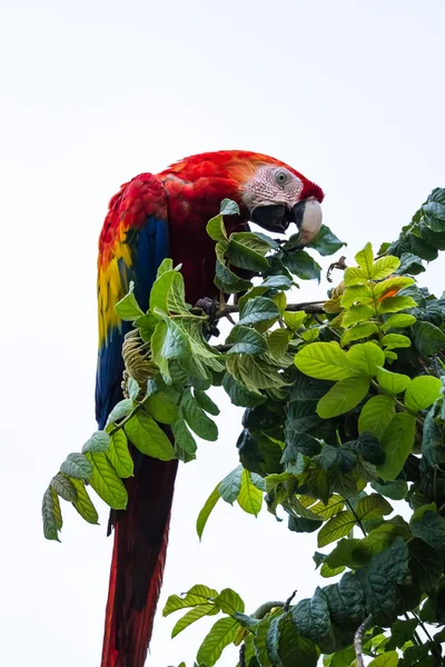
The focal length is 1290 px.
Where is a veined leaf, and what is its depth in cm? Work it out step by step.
Position in the image: (325, 361)
Edges: (296, 355), (361, 374)
Apparent span = √((361 - 296)² + (374 - 355)²) = 68 px
Actual span ≈ 7.9 cm
Depth = focal length · actual span / apparent span = 1290 · 7.9 / 68 = 149.9 cm
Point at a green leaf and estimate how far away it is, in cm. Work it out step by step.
Position in the image: (397, 445)
Edges: (386, 479), (406, 414)
Apparent span = √((406 - 386)² + (479 - 414)²) = 68 px
Actual span ≈ 8.1 cm
Depth = focal length · actual span / apparent span = 1290 · 8.1 / 68 = 153.7 cm
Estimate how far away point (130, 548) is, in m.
2.18
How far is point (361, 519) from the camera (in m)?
1.65
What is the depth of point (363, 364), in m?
1.51
